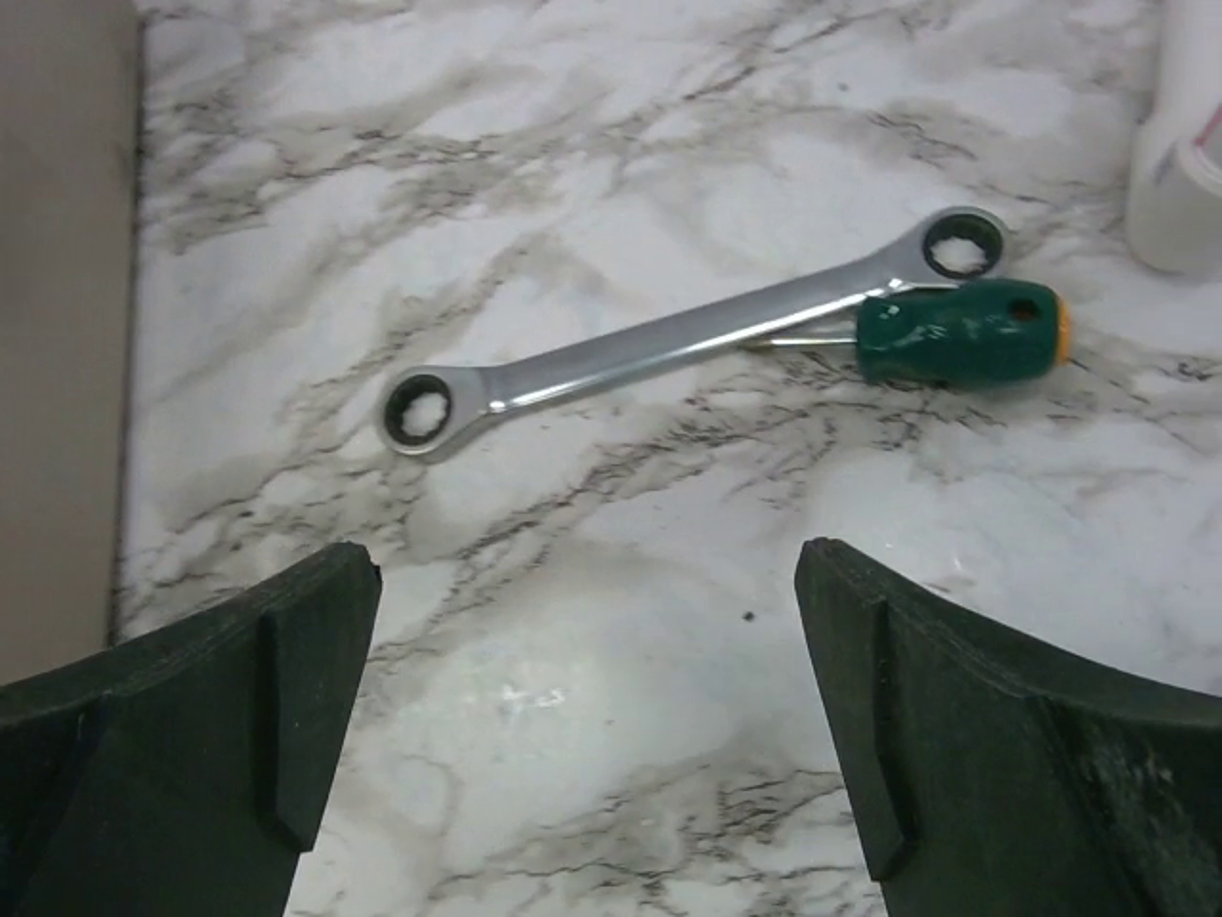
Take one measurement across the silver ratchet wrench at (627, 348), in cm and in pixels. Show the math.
Actual size ≈ 23.2 cm
Opposite edges: (378, 429), (1005, 226)
Size in pixels = √((1005 − 378)² + (429 − 226)²) = 659 px
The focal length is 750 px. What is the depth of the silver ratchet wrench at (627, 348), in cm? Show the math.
Distance = focal length × actual size ÷ size in pixels = 750 × 23.2 ÷ 659 = 26.4 cm
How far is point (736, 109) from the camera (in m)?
0.300
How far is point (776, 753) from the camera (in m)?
0.228
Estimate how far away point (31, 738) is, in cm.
6.2
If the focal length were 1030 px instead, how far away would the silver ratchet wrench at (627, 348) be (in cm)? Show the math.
Distance = focal length × actual size ÷ size in pixels = 1030 × 23.2 ÷ 659 = 36.3 cm
